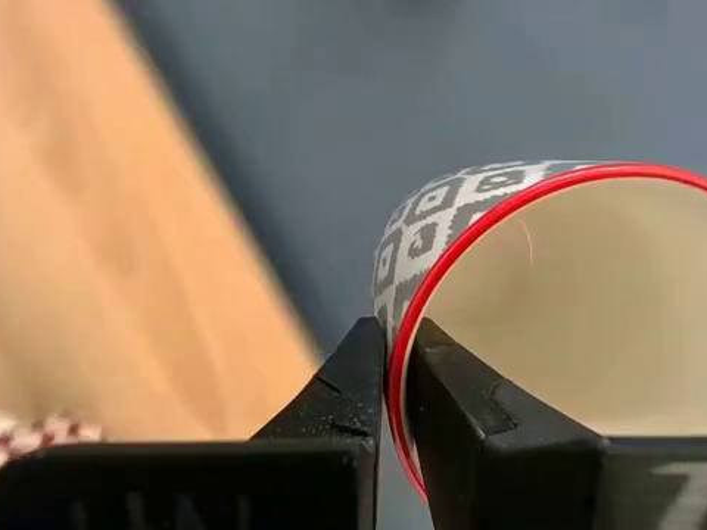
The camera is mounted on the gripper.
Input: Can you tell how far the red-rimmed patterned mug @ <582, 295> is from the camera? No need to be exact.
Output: 13 centimeters
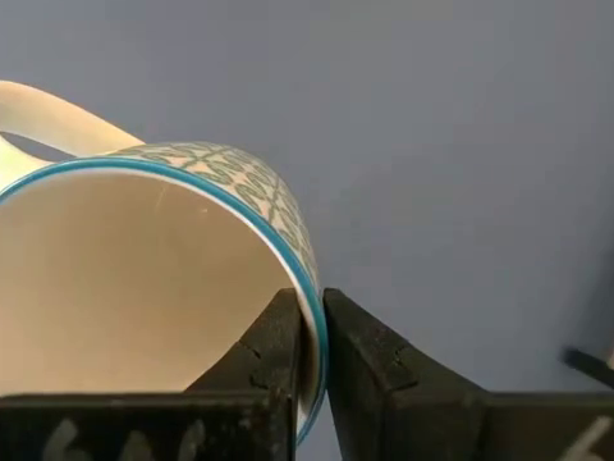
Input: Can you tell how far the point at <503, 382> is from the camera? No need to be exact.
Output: 30 centimeters
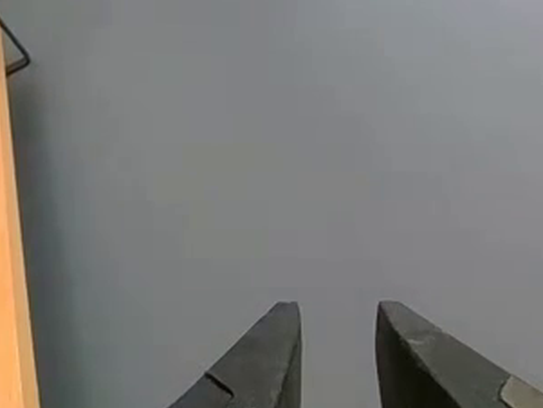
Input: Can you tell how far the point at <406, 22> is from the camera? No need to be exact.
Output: 37 centimeters
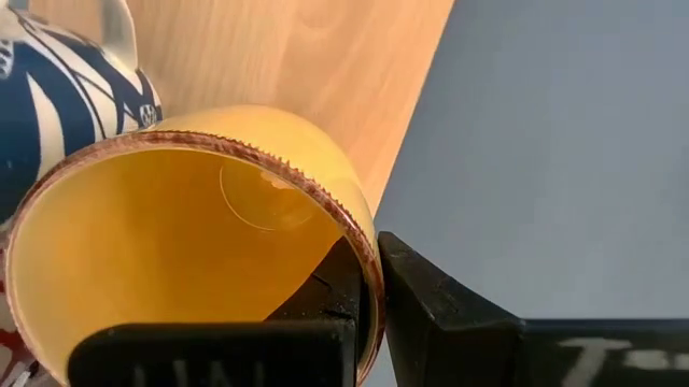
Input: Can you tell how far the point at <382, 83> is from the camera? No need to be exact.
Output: 18 centimeters
